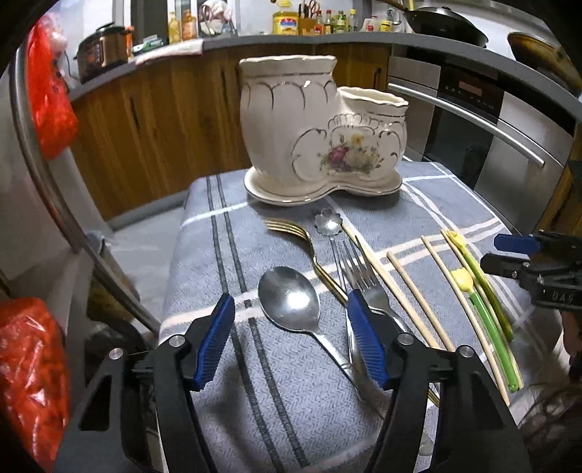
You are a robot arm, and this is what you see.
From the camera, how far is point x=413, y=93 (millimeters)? 447
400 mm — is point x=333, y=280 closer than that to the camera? Yes.
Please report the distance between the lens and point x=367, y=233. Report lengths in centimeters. 21.3
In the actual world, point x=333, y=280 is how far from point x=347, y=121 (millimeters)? 139
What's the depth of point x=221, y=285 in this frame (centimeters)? 17.2
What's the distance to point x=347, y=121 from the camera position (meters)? 0.177
